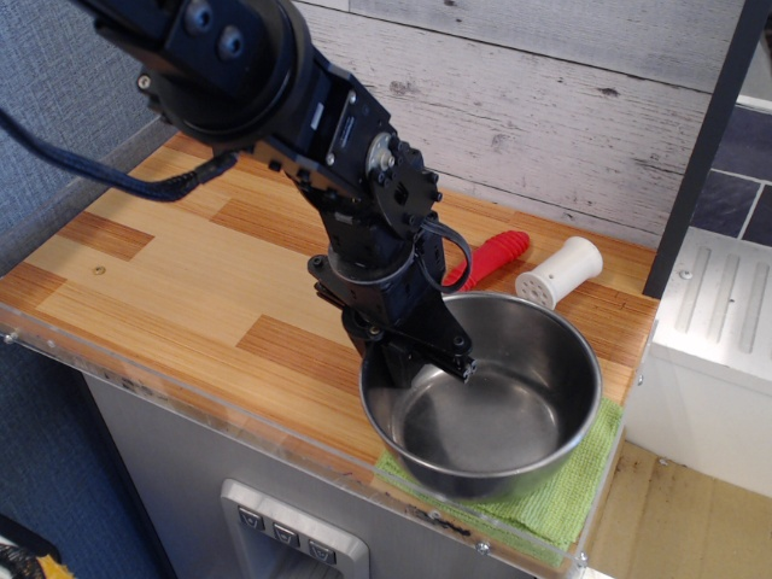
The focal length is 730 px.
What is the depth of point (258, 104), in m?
0.20
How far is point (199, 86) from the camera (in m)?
0.19
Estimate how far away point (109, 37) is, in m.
0.18
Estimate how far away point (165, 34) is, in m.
0.17
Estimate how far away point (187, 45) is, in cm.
17.7
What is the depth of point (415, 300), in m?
0.36
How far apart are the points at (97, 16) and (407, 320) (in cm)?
21.3
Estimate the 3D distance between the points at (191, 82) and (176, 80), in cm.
0.9
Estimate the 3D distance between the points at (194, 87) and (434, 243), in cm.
17.1
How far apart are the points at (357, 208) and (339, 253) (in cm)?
3.2
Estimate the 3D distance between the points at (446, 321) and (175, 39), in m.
0.21
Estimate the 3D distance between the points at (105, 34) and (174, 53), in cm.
2.2
